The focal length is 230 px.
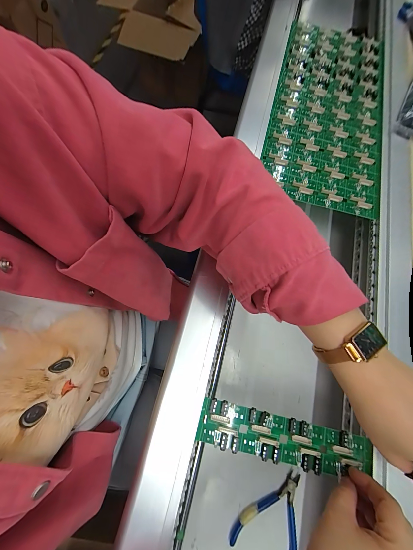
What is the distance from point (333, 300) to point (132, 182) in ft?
0.538

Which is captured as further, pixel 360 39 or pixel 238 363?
pixel 360 39

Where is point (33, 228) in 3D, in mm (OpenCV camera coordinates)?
(-108, -28, 143)

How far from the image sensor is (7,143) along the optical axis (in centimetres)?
12.0

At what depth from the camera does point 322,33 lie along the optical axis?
45.2 centimetres

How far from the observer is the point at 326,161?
1.166 feet

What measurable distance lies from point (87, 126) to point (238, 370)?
343mm

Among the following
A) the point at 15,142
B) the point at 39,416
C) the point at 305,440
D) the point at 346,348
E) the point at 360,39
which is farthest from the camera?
the point at 360,39

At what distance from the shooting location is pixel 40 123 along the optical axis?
0.403 feet

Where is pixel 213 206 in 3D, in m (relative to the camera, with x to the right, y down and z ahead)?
(0.006, -0.053, 0.182)

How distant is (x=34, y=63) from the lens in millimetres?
124

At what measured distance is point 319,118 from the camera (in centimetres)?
38.5

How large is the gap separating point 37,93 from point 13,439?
0.239 metres

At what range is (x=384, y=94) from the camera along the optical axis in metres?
0.413

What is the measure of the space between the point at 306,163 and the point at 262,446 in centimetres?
37.8

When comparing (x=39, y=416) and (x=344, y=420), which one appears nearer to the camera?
(x=39, y=416)

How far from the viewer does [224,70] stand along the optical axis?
82.0 centimetres

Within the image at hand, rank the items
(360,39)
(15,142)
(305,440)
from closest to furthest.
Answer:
(15,142) → (305,440) → (360,39)

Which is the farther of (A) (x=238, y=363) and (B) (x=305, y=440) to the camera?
(A) (x=238, y=363)

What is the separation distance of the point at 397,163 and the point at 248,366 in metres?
0.391

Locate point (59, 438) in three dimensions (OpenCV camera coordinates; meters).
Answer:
(-0.133, 0.150, 0.203)

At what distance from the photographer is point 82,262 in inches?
6.63

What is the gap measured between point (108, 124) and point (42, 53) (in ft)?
0.142
